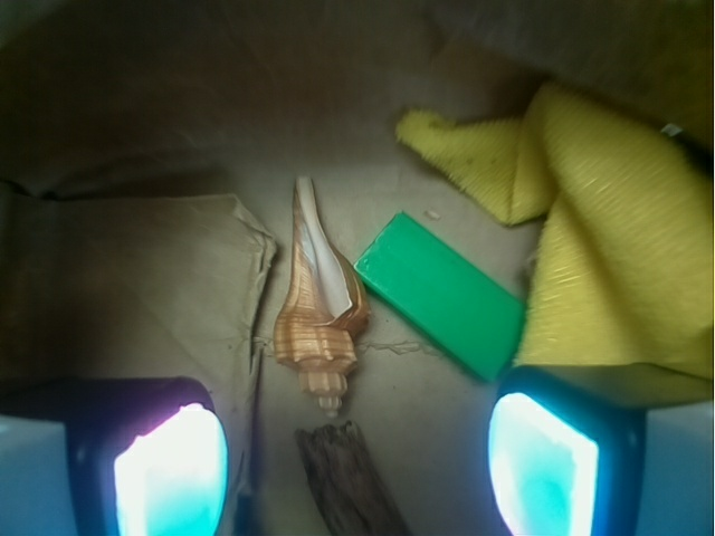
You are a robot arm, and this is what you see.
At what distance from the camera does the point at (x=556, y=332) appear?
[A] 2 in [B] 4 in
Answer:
[B]
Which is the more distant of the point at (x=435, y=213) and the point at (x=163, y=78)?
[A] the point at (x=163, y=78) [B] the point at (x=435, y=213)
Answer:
[B]
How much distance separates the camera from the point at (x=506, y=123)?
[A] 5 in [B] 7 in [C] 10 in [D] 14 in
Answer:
[A]
